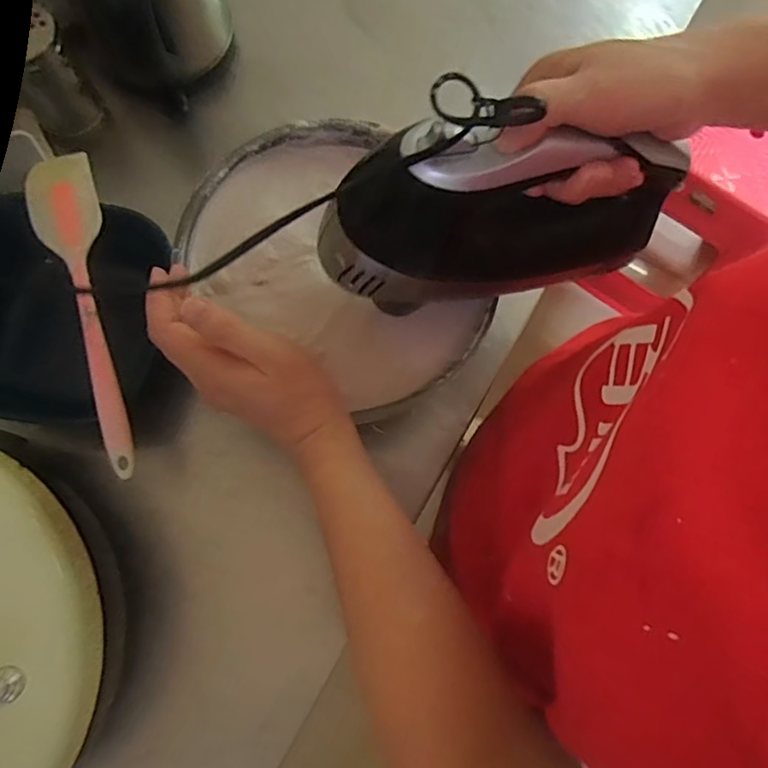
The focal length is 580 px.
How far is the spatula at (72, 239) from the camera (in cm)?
45.5
